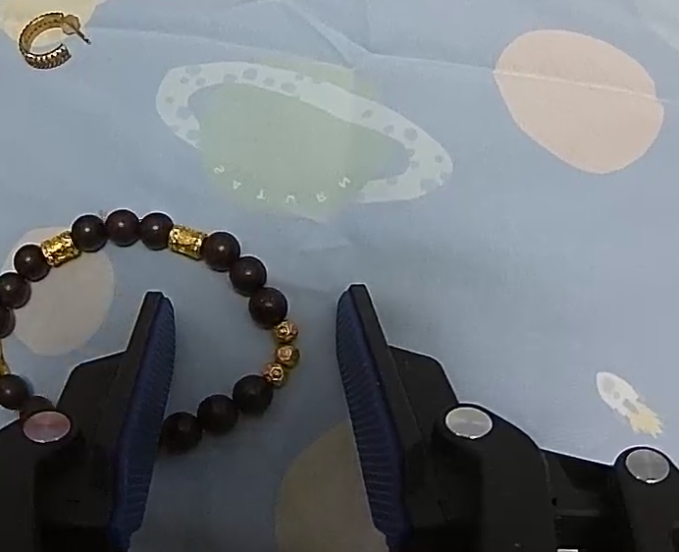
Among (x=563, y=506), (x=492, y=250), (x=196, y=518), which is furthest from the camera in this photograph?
(x=492, y=250)

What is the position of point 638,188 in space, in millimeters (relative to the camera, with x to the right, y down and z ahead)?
(77, -19, 142)

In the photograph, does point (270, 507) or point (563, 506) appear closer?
point (563, 506)

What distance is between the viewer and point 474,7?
156 millimetres

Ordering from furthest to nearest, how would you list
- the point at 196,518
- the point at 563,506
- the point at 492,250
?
the point at 492,250
the point at 196,518
the point at 563,506

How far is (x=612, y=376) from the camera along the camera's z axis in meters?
0.127

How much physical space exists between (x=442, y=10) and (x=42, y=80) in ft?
0.368

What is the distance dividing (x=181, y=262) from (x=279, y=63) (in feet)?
0.189

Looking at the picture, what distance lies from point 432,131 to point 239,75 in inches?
1.99

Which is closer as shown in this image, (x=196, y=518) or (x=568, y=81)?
(x=196, y=518)

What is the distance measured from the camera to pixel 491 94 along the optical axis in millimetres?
147

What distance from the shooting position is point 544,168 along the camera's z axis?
14.2cm

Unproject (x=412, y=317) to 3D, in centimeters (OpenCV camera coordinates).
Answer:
(1.6, 0.9, 13.0)

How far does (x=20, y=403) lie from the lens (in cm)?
11.7

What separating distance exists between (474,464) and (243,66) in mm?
113

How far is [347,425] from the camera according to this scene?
122 mm

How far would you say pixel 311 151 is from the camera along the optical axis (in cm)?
14.1

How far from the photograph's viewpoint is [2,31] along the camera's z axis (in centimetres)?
14.8

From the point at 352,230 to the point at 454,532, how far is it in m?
0.077

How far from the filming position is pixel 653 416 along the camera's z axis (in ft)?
0.409

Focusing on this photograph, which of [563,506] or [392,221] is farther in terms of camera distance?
[392,221]

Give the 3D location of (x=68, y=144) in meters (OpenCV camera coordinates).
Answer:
(-0.067, -0.031, 0.138)
